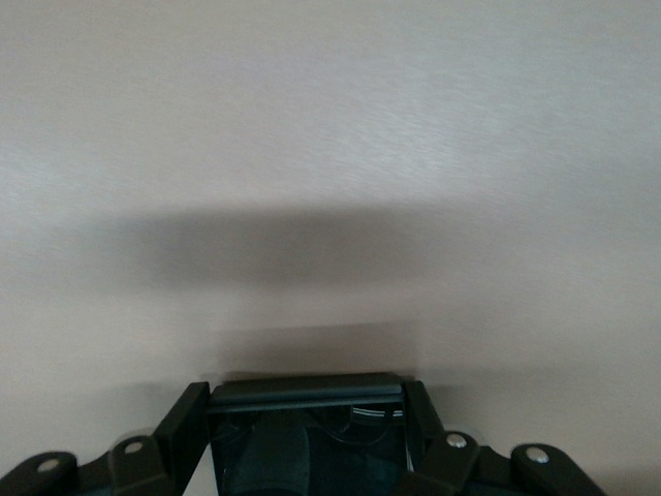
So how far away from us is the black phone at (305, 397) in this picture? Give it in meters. 0.134m.
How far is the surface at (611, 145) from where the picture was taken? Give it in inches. 4.9in.
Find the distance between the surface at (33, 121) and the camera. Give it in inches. 5.3in.
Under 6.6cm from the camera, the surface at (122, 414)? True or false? False.
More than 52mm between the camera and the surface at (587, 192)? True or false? True.
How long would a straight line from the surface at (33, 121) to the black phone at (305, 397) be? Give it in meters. 0.132m.
